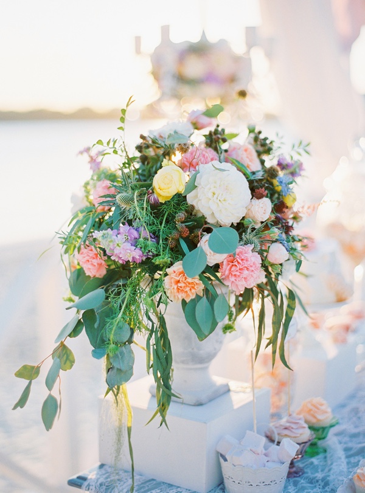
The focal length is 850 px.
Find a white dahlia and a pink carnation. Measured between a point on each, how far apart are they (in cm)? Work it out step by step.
White dahlia: at (220, 193), depth ≈ 131.5 cm
Pink carnation: at (242, 269), depth ≈ 131.4 cm
Offset in the image plane ≈ 12.2 cm
Depth offset = 131.5 - 131.4 = 0.1 cm
Total distance = √(offset in the image plane² + depth offset²) = √(12.2² + 0.1²) = 12.2 cm
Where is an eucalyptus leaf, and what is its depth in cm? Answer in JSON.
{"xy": [193, 318], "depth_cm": 132.4}
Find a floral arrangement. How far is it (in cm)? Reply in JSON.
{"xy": [174, 247], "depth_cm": 136.4}
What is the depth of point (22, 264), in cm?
180.2
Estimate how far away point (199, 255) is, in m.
1.292
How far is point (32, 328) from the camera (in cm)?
180.4
